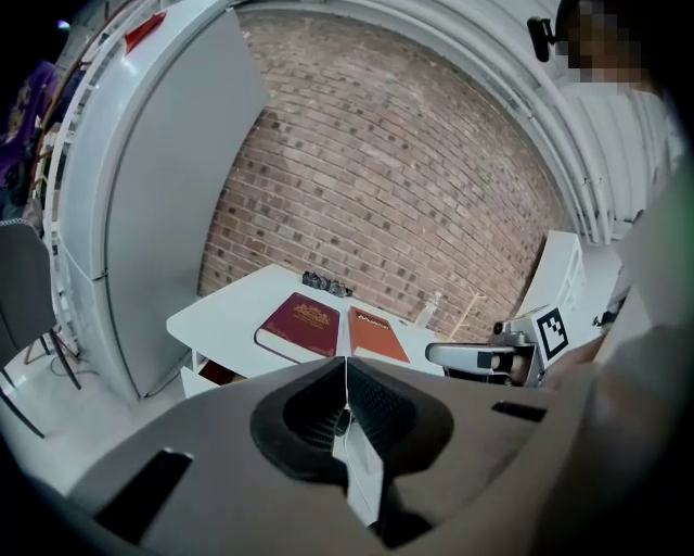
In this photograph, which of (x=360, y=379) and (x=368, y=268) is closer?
(x=360, y=379)

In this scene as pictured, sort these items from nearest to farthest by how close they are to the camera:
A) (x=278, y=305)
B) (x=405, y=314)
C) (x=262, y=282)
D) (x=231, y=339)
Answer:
(x=231, y=339)
(x=278, y=305)
(x=262, y=282)
(x=405, y=314)

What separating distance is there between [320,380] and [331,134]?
3.059 ft

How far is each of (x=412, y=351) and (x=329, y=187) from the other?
2.609 ft

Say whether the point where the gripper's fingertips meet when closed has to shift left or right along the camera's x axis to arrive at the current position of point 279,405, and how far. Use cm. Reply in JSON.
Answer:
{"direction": "left", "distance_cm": 3.2}

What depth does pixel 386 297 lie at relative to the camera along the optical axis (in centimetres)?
87.5

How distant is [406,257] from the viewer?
0.825 metres

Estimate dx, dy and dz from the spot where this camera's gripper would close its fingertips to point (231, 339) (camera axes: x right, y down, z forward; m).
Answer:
(-0.226, 0.063, 0.158)

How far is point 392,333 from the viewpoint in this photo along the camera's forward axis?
0.546m

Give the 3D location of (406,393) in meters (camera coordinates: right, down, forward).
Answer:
(0.025, 0.048, 0.058)

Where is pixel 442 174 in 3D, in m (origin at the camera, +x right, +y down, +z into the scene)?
(0.528, -0.566, 0.716)

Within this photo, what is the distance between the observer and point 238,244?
2.409 feet

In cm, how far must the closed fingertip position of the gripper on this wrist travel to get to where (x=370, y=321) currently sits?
46.8

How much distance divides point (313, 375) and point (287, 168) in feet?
2.802

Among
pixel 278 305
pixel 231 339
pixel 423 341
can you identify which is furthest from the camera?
pixel 423 341

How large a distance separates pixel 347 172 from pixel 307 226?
1.056 feet

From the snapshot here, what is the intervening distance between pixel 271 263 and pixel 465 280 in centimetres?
113.6

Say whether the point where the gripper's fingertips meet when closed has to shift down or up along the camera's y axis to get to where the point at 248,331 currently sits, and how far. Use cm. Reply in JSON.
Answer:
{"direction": "down", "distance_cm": 5.9}

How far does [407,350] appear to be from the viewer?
56.9cm

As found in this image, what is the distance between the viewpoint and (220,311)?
31.8 cm

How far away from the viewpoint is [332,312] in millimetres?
475

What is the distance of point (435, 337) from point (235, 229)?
121.1cm

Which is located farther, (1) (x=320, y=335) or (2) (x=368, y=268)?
(2) (x=368, y=268)

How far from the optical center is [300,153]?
2.124 ft

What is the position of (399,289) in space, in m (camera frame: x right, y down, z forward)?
(0.299, 0.056, 0.869)

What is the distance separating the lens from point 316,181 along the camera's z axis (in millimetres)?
691

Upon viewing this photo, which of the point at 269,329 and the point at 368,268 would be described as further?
the point at 368,268
